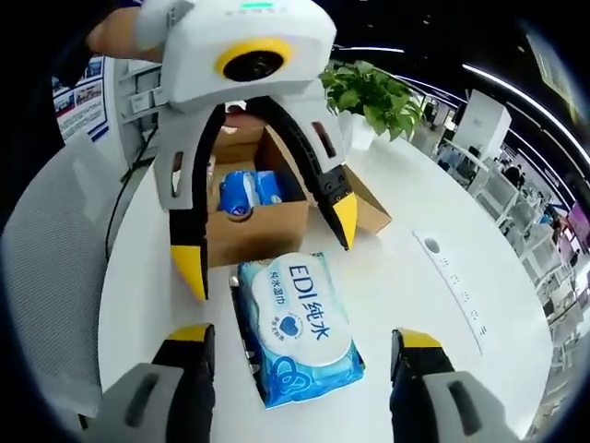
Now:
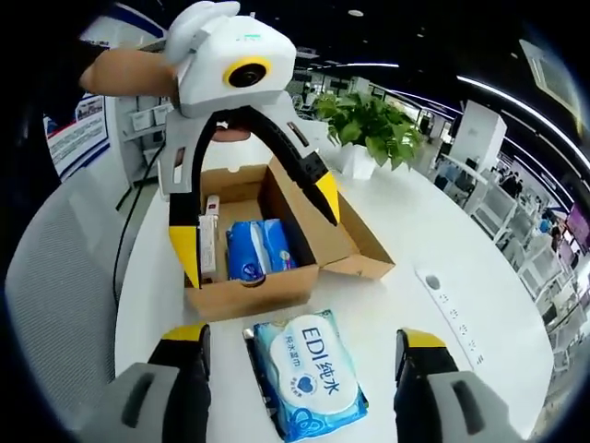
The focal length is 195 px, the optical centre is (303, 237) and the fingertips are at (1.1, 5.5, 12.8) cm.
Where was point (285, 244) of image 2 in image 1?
[277, 190]
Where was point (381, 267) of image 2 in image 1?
[377, 218]
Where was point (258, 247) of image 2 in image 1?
[249, 192]
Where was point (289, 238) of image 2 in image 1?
[281, 186]
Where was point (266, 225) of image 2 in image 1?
[260, 175]
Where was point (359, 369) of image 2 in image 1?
[353, 321]
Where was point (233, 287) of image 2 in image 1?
[220, 222]
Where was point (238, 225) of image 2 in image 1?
[231, 175]
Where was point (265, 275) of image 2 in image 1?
[253, 208]
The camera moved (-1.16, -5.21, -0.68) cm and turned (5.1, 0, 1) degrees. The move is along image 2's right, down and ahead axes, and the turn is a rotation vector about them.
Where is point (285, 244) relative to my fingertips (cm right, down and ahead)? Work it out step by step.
Match in image 1: (277, 190)
Lens distortion: small
Corrected for the turn = (277, 190) rotated by (-5.1, 0, -1) degrees = (277, 208)
Shift in y = 208 - 244 = -36 px
Pixels from centre = 208 - 237 = -29 px
Depth = (focal length * move down - pixels from centre * move ahead) / shift = (195 * (-5.21) - (-29) * (-0.68)) / (-36) = (-1015.95 - 19.72) / (-36) = -1035.67 / (-36) = 28.8 cm
Right of the camera = (x - centre x) * depth / focal length = (285 - 303) * 28.8 / 195 = -2.7 cm
Down from the camera = (y - centre y) * depth / focal length = (244 - 237) * 28.8 / 195 = 1.0 cm
Offset = (right, down, depth) - fingertips = (-2.7, 1.0, 28.8) - (1.1, 5.5, 12.8) = (-3.8, -4.5, 16.0) cm
Would closing now pinch that exact spot? no
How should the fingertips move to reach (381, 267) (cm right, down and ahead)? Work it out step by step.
Match in image 1: (377, 218)
Lens distortion: too large to triangulate
Depth by eye ≈ 27.5 cm
Right of the camera ≈ 11.8 cm
Down from the camera ≈ 4.4 cm
Offset = (right, down, depth) - fingertips = (11.8, 4.4, 27.5) - (1.1, 5.5, 12.8) = (10.7, -1.1, 14.7) cm
Would closing now pinch that exact spot? no
